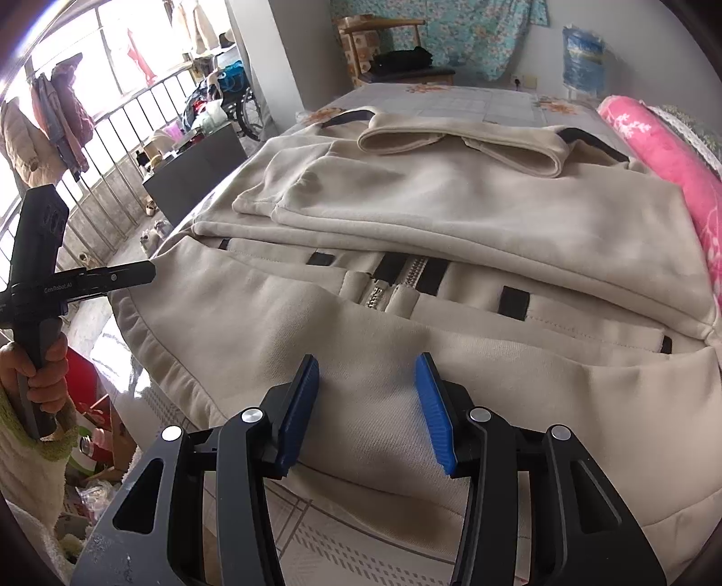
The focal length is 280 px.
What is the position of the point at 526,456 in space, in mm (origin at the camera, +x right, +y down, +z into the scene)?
(46, 47, 61)

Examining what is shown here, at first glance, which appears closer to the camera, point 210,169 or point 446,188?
point 446,188

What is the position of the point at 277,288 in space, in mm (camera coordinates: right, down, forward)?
(-55, -5, 161)

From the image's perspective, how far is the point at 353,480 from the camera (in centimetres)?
9.2

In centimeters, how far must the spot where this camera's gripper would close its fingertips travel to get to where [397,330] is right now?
2.4

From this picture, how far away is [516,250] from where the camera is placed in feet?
0.43

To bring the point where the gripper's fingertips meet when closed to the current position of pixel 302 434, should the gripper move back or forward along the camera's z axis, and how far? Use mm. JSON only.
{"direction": "back", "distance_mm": 45}

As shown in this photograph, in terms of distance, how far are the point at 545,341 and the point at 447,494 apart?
0.282 ft

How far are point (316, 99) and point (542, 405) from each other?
1.80 m

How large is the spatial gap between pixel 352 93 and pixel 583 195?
22.38 inches

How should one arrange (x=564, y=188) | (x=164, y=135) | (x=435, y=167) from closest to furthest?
(x=564, y=188) < (x=435, y=167) < (x=164, y=135)

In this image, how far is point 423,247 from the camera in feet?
0.52

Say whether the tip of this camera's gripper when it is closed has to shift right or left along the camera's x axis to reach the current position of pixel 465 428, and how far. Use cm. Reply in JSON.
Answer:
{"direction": "right", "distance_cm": 2.8}

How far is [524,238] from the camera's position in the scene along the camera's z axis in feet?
0.43

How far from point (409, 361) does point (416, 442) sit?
3.7 cm

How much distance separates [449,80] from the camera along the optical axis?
3.010ft

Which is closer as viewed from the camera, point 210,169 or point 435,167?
point 435,167

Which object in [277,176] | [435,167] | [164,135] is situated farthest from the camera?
[164,135]

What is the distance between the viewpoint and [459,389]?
9.2cm

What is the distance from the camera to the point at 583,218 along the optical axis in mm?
139

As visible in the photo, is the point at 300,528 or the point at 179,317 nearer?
the point at 300,528

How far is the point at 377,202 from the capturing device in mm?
197

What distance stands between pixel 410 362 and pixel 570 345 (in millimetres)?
84

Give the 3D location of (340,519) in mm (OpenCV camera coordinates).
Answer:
(-13, 102, 96)

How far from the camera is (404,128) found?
22.1 cm

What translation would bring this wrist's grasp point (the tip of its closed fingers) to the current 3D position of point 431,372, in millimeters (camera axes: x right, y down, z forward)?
(23, -7, -28)

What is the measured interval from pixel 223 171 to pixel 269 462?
4.934 feet
